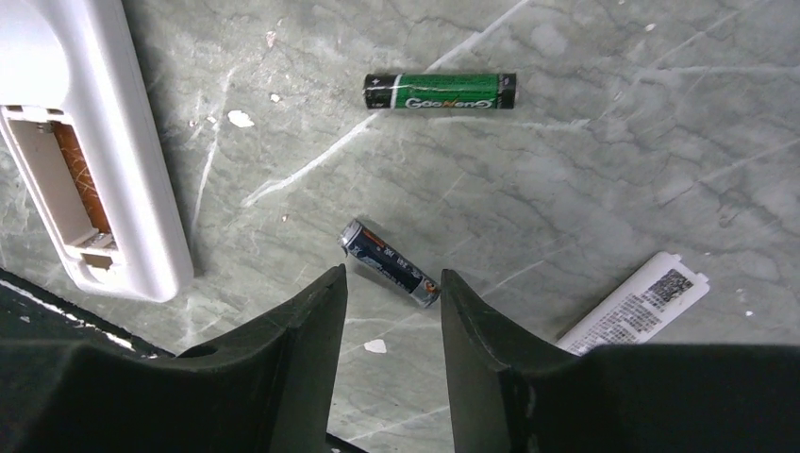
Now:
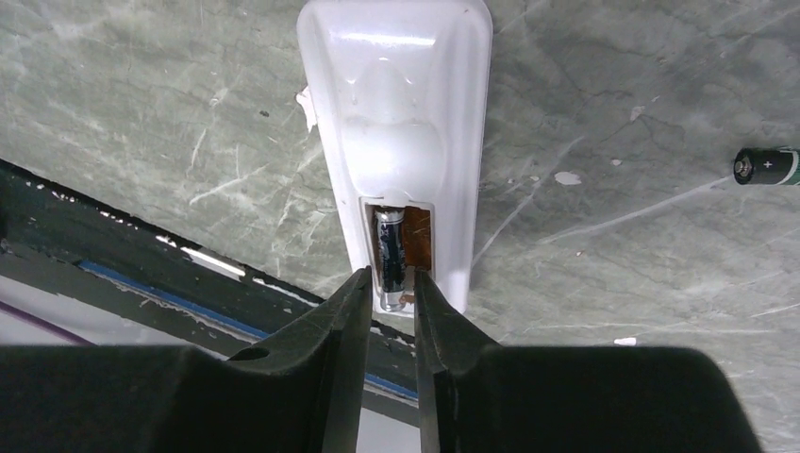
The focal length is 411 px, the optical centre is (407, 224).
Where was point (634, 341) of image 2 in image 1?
[383, 344]
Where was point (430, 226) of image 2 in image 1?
[85, 158]
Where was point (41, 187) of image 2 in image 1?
out of view
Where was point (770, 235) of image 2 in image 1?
[441, 187]
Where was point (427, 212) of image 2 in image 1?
[73, 132]
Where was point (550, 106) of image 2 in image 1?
[196, 31]
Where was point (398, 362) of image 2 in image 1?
hidden
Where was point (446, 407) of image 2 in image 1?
on the gripper
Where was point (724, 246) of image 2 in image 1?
[409, 203]
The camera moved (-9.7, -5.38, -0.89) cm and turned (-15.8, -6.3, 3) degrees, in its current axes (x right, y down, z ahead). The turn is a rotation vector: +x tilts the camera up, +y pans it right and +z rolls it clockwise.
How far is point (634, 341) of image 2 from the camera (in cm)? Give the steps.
Match in image 1: (383, 344)
Lens distortion: small
With the camera's turn undone = (383, 344) rotated by (15.8, 6.3, -3) degrees = (432, 227)
Disparity in x = 432 - 634 = -202 px
Pixels from centre = 432 - 407 = 25 px
Depth = (focal length * move right - pixels from centre * move ahead) / disparity = (411 * (-9.7) - 25 * (-0.89)) / (-202) = (-3986.7 - (-22.25)) / (-202) = -3964.45 / (-202) = 19.6 cm
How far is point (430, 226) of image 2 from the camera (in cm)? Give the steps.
Match in image 1: (85, 158)
Lens distortion: small
With the camera's turn undone = (85, 158) rotated by (15.8, 6.3, -3) degrees = (126, 60)
Disparity in x = 126 - 430 = -304 px
Pixels from centre = 126 - 407 = -281 px
Depth = (focal length * move right - pixels from centre * move ahead) / disparity = (411 * (-9.7) - (-281) * (-0.89)) / (-304) = (-3986.7 - 250.09) / (-304) = -4236.79 / (-304) = 13.9 cm
